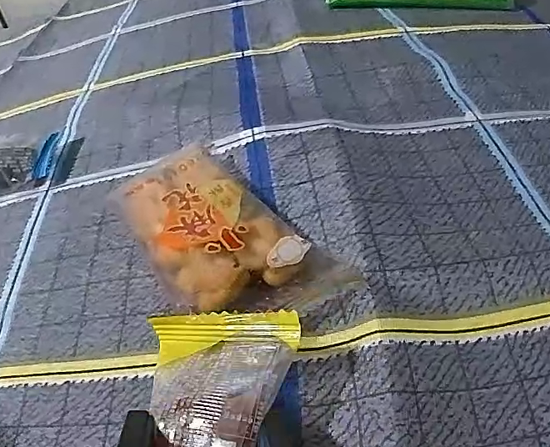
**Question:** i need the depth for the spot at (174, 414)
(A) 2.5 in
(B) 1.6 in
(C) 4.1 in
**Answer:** (C) 4.1 in

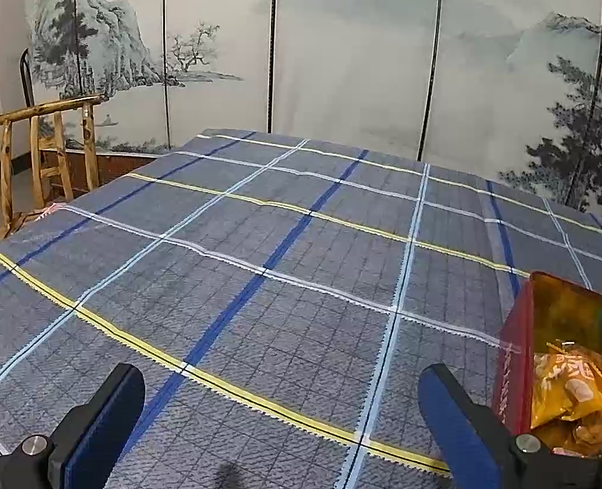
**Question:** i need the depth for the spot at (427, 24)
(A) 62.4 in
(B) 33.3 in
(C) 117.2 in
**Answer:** (B) 33.3 in

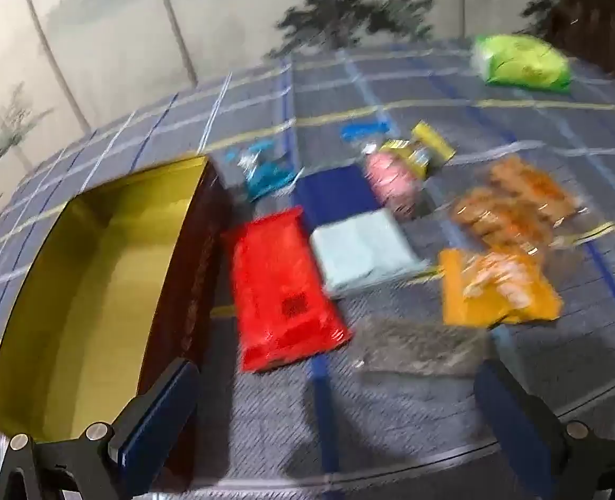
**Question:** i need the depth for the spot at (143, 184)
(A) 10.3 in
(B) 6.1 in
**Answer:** (A) 10.3 in

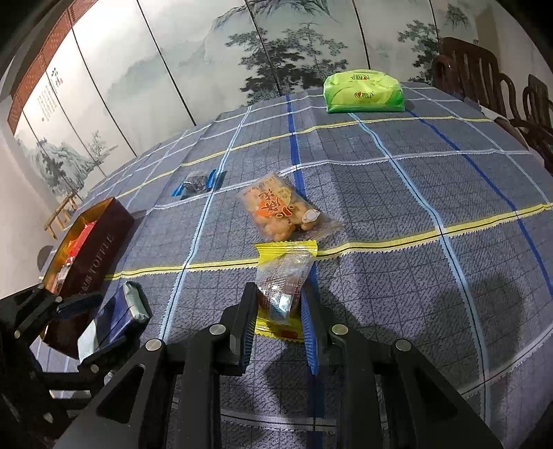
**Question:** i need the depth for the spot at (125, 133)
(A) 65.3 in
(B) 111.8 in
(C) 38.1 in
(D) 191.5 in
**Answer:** (C) 38.1 in

